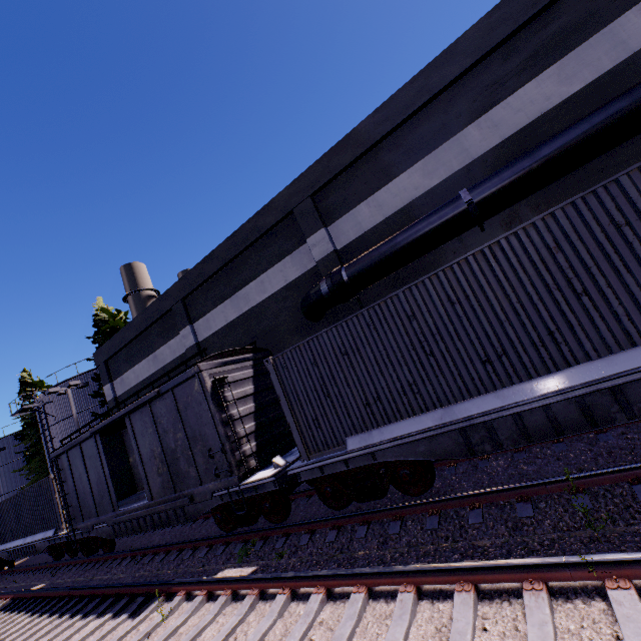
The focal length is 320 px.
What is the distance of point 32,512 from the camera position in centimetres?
1677

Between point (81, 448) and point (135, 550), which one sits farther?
point (81, 448)

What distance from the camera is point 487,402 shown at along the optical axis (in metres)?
5.57

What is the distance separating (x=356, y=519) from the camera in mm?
6934

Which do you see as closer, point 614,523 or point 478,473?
point 614,523

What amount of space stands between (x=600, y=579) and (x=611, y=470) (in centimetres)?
212

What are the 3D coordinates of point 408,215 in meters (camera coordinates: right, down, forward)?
(2.99, -3.58, 10.95)

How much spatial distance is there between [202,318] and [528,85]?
15.5 meters

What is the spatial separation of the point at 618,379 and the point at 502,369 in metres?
1.48

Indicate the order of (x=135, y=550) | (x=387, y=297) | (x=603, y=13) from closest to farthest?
(x=387, y=297)
(x=603, y=13)
(x=135, y=550)

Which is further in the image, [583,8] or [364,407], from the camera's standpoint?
[583,8]

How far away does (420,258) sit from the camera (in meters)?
10.8

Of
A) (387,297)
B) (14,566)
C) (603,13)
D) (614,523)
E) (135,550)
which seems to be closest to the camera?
(614,523)

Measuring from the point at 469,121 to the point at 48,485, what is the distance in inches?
919

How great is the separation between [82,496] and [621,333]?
57.8 feet

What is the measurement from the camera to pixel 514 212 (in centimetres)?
939

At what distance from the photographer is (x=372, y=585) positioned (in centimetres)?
461

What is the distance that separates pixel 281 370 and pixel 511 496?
522 cm

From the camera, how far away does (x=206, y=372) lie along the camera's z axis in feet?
29.6

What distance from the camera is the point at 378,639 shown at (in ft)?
12.6

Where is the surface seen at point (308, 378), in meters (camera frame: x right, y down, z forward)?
(-0.27, 1.36, 7.57)

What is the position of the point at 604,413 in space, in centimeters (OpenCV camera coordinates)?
(426, 139, 481)

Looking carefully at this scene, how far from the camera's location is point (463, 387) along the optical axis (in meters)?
5.86
